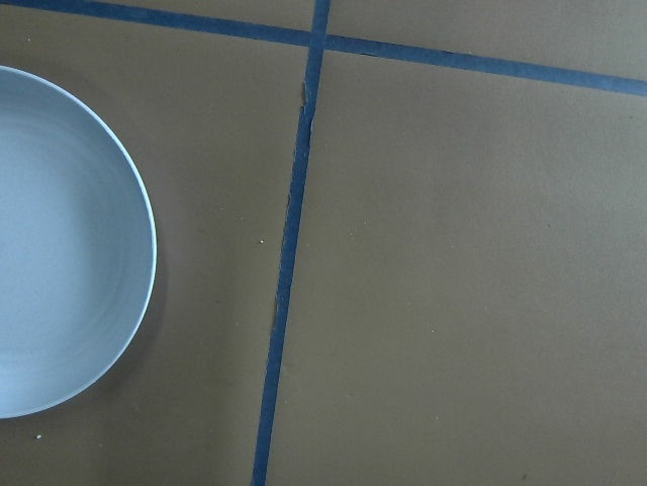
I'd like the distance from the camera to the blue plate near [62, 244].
31.9 centimetres.
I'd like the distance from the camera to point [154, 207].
32.3 centimetres.
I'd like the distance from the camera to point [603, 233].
33.2 centimetres.
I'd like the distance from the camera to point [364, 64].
31.7 centimetres.
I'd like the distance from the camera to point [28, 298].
32.0 centimetres.
